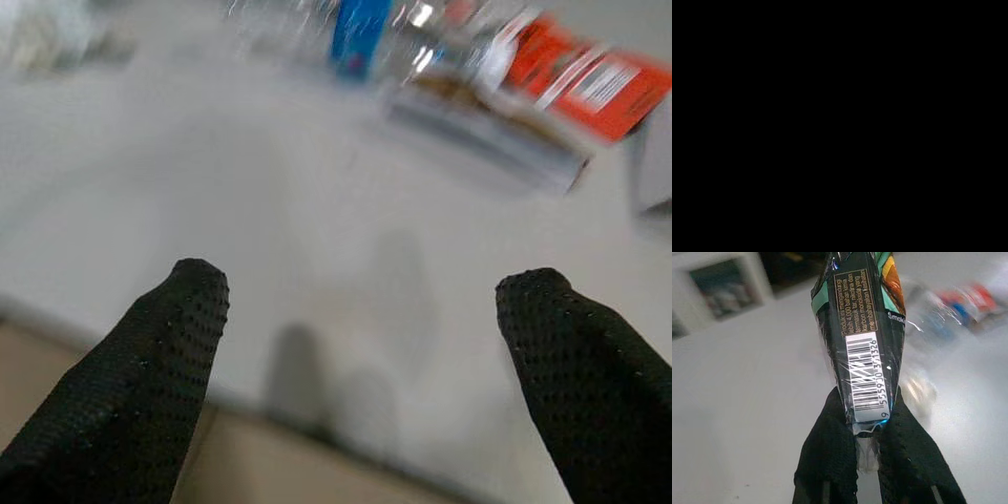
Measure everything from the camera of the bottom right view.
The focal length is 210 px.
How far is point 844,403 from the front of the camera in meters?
0.068

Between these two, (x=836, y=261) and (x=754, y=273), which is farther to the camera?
(x=754, y=273)

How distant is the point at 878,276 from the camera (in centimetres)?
8.2

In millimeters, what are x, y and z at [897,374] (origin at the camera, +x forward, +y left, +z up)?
(69, -18, 1)

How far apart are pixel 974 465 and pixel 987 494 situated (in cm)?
2.5

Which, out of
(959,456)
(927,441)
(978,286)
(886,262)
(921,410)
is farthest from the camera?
(978,286)

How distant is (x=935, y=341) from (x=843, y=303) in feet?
1.000

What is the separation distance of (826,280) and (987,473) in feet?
0.723

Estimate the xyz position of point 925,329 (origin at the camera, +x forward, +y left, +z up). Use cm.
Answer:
(33.4, -13.2, 7.8)

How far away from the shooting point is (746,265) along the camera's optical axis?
914 mm

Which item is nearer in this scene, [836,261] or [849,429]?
[849,429]

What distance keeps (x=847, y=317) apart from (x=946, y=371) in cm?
26.4

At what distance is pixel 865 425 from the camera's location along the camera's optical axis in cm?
6.5

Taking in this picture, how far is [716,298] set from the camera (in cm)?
93.9

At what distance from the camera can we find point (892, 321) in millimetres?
75

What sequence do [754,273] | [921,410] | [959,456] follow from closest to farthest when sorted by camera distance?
1. [959,456]
2. [921,410]
3. [754,273]

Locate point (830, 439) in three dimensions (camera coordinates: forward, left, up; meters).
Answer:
(0.063, 0.003, -0.018)

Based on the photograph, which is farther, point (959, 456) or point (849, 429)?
point (959, 456)

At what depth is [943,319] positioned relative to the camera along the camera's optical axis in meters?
0.335

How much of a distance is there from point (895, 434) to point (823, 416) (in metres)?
0.023

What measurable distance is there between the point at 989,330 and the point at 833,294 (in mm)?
364

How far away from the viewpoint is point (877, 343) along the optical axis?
0.070m

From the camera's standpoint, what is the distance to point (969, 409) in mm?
244
